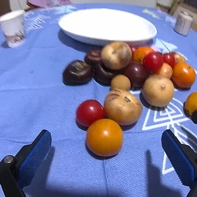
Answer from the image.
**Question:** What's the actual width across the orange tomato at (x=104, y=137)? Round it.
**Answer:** 3 centimetres.

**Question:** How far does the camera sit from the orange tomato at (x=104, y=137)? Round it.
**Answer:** 11 centimetres.

